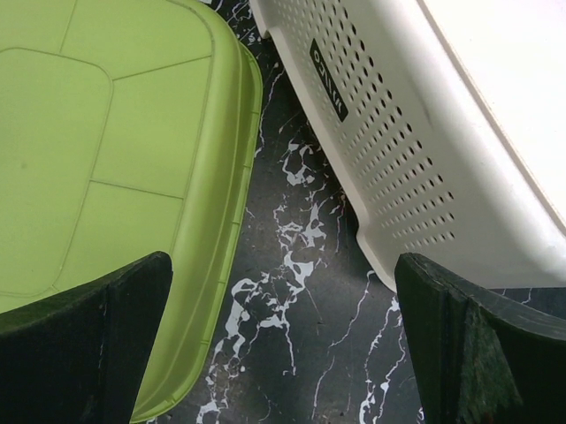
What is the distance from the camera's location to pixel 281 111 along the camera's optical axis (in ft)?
1.185

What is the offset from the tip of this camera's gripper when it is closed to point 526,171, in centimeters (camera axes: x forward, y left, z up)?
(0.8, -10.4, 3.6)

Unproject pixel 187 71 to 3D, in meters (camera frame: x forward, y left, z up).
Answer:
(0.276, 0.068, 0.099)

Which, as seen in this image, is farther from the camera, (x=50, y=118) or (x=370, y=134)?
(x=50, y=118)

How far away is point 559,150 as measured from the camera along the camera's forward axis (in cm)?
16.1

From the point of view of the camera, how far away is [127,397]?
4.40 inches

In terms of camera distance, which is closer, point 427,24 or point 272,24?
point 427,24

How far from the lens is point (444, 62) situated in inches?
6.55

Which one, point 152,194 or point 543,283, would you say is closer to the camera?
point 543,283

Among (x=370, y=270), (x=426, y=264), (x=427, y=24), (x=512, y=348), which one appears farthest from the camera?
(x=370, y=270)

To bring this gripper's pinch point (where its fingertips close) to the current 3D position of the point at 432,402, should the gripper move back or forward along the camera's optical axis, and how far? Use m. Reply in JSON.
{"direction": "back", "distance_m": 0.042}

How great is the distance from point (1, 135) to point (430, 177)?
27.3cm

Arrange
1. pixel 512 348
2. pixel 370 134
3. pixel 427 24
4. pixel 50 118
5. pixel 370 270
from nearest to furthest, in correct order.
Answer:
pixel 512 348 → pixel 427 24 → pixel 370 134 → pixel 50 118 → pixel 370 270

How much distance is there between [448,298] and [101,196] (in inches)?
9.15

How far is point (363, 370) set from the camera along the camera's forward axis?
0.327 meters

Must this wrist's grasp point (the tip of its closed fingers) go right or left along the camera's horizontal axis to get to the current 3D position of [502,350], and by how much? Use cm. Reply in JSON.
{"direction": "right", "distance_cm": 4.2}

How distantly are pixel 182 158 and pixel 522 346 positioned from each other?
23.7 centimetres

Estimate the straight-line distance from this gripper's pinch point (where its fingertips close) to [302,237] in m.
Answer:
0.194

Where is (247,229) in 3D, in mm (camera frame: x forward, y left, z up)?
(341, 31, -15)

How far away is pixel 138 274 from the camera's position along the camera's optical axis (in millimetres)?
120

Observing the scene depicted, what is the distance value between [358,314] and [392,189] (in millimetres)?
137

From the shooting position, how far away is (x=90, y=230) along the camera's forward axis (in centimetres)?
25.5

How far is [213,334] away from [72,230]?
0.139m

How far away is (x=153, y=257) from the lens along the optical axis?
5.30 inches

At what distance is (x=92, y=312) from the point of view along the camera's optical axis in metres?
0.093

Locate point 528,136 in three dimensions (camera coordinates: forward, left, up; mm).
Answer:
(161, -107, 33)
